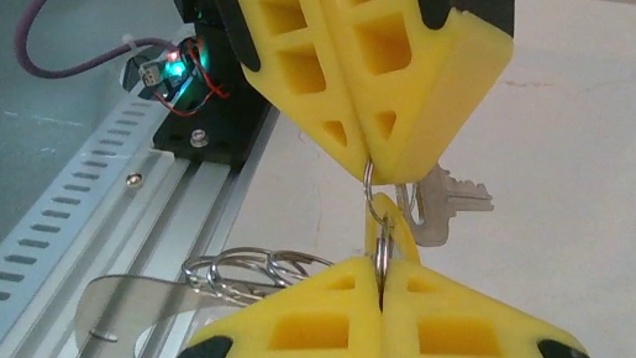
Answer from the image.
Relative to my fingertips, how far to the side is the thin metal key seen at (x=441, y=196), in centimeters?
For the thin metal key seen at (x=441, y=196): 1.4 centimeters right.
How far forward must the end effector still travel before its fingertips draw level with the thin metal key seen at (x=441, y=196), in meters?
0.028 meters more.
